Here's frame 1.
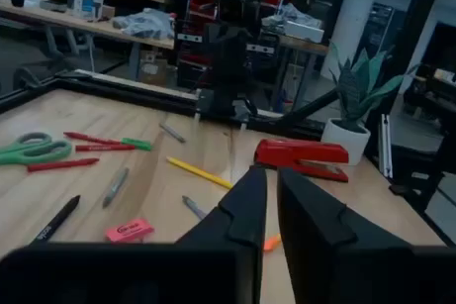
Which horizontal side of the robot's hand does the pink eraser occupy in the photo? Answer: left
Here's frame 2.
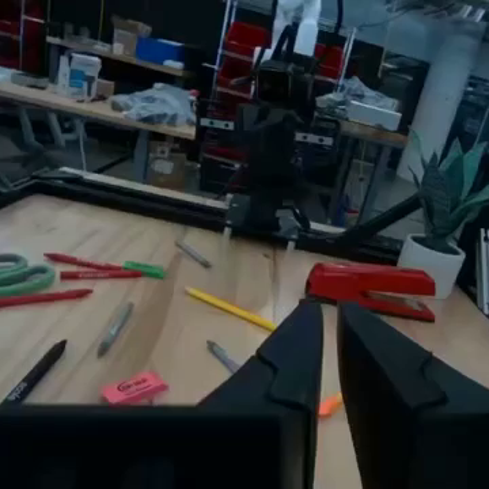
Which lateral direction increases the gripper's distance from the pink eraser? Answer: right
